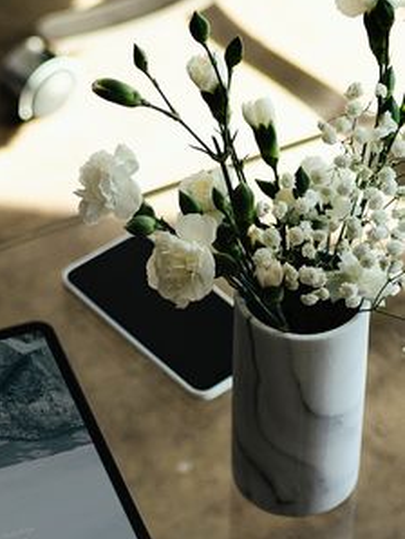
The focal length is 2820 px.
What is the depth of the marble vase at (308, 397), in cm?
167.6
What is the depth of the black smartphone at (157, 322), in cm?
186.0
